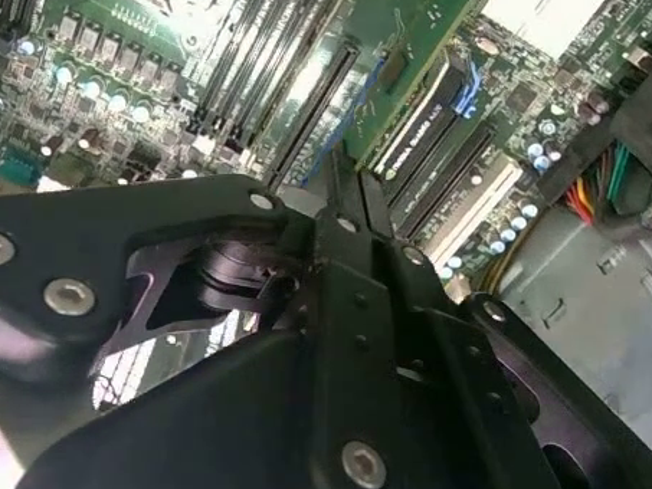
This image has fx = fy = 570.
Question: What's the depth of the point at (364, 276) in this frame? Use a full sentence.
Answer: From the lens, the point at (364, 276) is about 10.6 cm away.

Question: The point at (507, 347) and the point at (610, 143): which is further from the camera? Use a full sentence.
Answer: Between the point at (610, 143) and the point at (507, 347), the one that lies farther from the camera is the point at (610, 143).

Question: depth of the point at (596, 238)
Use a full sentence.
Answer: Along the camera's viewing axis, the point at (596, 238) is 27.8 cm out.

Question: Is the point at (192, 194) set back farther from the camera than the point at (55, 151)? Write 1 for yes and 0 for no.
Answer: 0

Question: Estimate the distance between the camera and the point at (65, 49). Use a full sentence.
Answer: From the viewpoint of this photo, the point at (65, 49) is 27.0 cm away.

